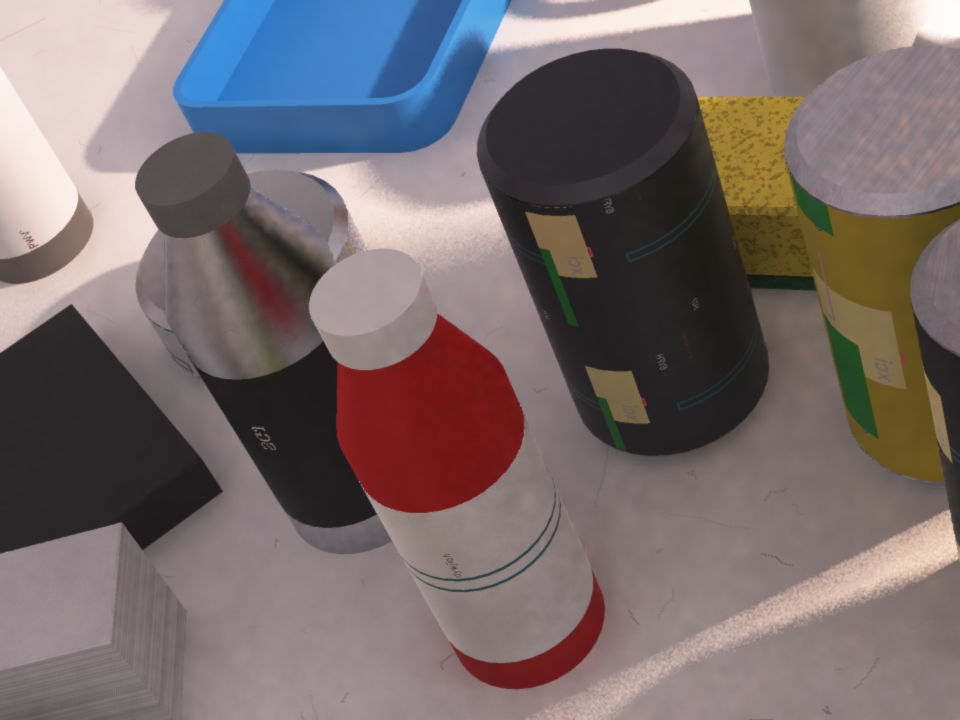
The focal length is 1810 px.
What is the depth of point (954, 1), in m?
0.695
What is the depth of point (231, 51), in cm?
80.1
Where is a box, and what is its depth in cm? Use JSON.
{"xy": [87, 444], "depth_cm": 64.4}
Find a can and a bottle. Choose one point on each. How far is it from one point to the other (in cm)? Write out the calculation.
Can: pixel (627, 248), depth ≈ 51.6 cm
Bottle: pixel (257, 331), depth ≈ 52.4 cm
Gap in the image plane ≈ 10.9 cm
Depth gap = 52.4 - 51.6 = 0.8 cm
Straight-line distance = √(gap in the image plane² + depth gap²) = √(10.9² + 0.8²) = 10.9 cm
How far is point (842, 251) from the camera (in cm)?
48.5
